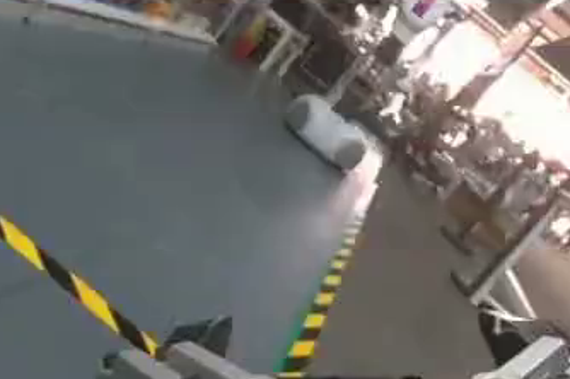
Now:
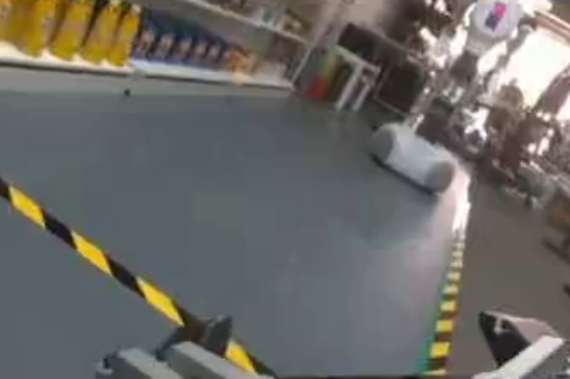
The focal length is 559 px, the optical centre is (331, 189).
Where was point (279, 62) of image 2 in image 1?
[203, 15]
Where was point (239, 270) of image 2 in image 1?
[117, 222]
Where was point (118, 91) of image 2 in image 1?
[15, 16]
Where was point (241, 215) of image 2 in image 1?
[131, 166]
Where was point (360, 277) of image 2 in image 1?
[247, 243]
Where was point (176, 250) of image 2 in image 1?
[49, 193]
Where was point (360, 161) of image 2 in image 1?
[274, 129]
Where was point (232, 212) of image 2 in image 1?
[122, 162]
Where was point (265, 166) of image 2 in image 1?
[168, 119]
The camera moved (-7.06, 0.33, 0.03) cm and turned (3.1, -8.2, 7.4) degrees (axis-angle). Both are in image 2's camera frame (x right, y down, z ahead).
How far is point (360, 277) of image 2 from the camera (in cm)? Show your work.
Same point in image 1: (247, 243)
Lens distortion: small
With the camera's turn undone = (247, 243) rotated by (-3.1, 8.2, -7.4) degrees = (337, 278)
Shift in x = 337 − 360 = -23 px
Pixels from centre = 337 − 331 = 6 px
Depth = (focal length × move right − pixels from centre × move ahead) / shift = (559 × (-7.06) − 6 × 0.03) / (-23) = (-3946.54 − 0.18) / (-23) = -3946.72 / (-23) = 171.6 cm
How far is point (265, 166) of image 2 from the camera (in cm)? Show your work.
Same point in image 1: (168, 119)
Lens distortion: small
With the camera's turn undone = (168, 119) rotated by (-3.1, 8.2, -7.4) degrees = (247, 167)
Shift in x = 247 − 265 = -18 px
Pixels from centre = 247 − 331 = -84 px
Depth = (focal length × move right − pixels from centre × move ahead) / shift = (559 × (-7.06) − (-84) × 0.03) / (-18) = (-3946.54 − (-2.52)) / (-18) = -3944.02 / (-18) = 219.1 cm
